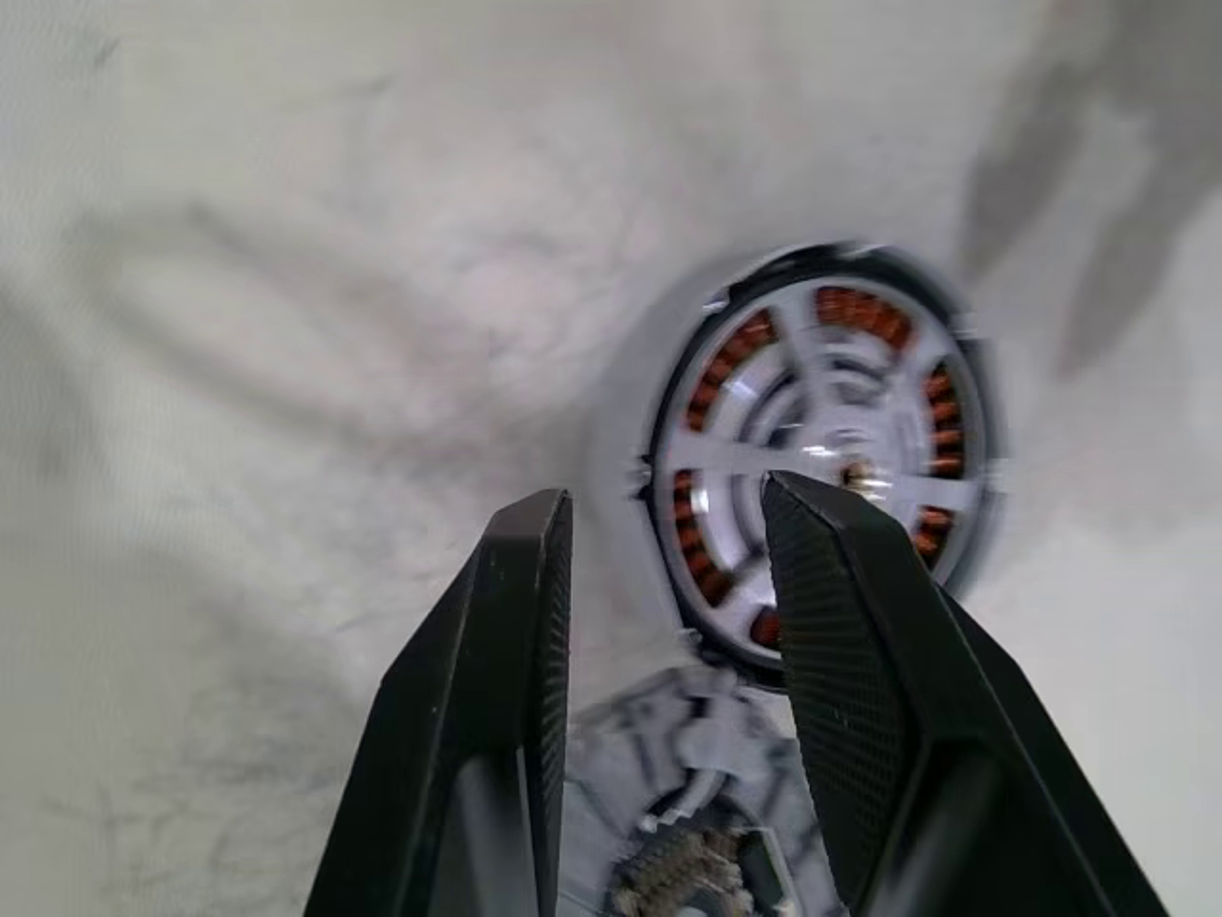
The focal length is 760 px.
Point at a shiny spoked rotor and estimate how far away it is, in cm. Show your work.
Pixel: (833, 371)
Opposite edges: (657, 536), (980, 361)
Size in the image = sqrt((980 - 657)**2 + (536 - 361)**2) = 367 px
Real size ~ 8.4 cm
Distance = focal length * real size / size in the image = 760 * 8.4 / 367 = 17.4 cm
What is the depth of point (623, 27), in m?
0.163
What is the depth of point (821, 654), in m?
0.079
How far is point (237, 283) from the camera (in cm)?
14.0
